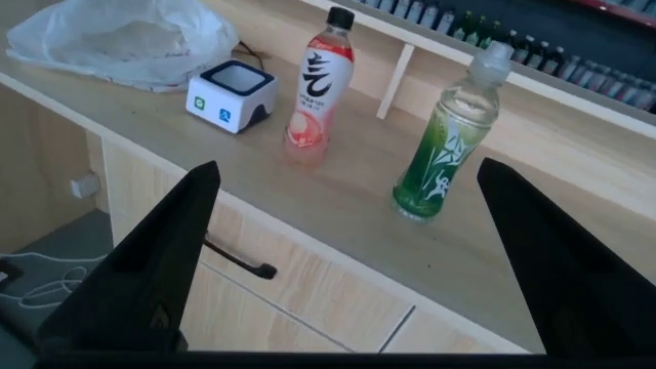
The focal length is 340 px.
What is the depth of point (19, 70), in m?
0.50
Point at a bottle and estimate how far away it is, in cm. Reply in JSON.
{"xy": [465, 112], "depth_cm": 35.8}
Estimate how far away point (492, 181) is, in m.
0.12
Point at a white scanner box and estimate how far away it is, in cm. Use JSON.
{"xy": [231, 96], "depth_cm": 48.1}
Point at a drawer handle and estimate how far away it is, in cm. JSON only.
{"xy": [264, 271], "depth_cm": 42.8}
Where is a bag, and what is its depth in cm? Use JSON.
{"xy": [141, 44], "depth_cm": 68.2}
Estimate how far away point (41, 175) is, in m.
1.19
